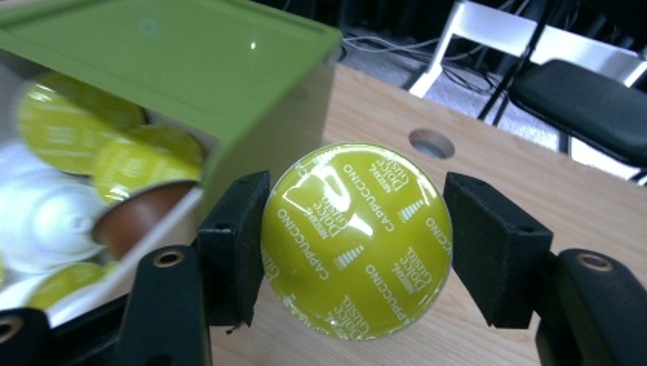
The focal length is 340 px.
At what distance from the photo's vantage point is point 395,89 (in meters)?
0.425

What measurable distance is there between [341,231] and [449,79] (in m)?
1.969

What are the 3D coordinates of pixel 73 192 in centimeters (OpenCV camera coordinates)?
(-11.7, 0.5, 15.5)

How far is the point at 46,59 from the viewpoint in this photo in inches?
5.21

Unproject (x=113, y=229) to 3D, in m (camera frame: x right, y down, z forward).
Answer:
(-0.084, 0.019, 0.132)

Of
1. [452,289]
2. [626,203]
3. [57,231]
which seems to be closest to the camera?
[57,231]

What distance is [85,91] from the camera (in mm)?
168

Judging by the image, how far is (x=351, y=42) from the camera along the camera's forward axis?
2017 mm

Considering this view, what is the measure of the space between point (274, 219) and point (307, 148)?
0.466ft

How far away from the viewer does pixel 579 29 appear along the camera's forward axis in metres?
1.584

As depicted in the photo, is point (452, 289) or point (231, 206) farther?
point (452, 289)

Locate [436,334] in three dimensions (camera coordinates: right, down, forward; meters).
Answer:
(0.073, 0.097, 0.214)

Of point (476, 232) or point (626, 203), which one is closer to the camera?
point (476, 232)

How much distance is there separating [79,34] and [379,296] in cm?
17.8

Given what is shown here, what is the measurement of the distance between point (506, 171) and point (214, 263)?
348mm

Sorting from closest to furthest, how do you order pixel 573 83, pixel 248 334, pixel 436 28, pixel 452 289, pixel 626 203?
pixel 248 334
pixel 452 289
pixel 626 203
pixel 573 83
pixel 436 28

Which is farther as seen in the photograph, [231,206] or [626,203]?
[626,203]

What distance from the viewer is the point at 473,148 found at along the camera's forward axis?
363 millimetres

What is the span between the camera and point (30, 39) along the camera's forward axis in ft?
0.475

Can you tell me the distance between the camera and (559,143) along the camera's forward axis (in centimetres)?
137.1

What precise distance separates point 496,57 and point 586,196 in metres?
1.838

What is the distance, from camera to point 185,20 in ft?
0.612

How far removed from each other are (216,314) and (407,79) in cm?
185.9
